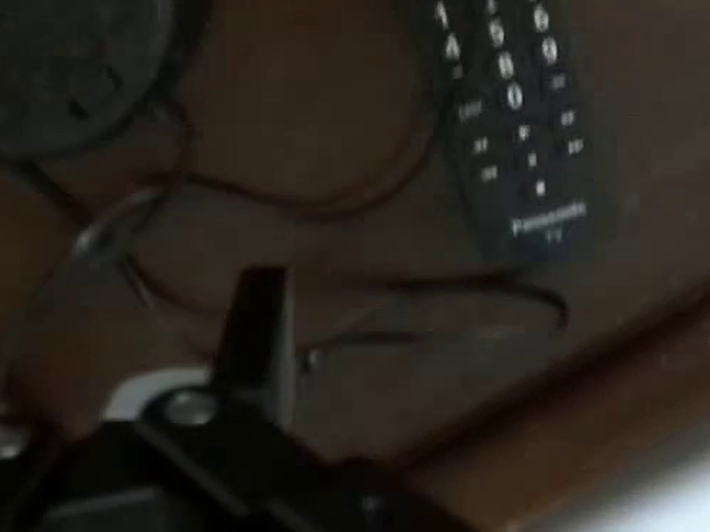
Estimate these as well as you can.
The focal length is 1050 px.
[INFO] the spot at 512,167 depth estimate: 13.6 in
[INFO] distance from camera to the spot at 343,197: 14.8 in
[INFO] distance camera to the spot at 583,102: 13.2 in
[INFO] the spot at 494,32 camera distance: 12.8 in
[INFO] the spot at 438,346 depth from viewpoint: 15.8 in
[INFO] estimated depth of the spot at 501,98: 13.1 in
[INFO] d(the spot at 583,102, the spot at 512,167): 1.2 in
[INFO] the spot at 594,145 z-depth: 13.5 in
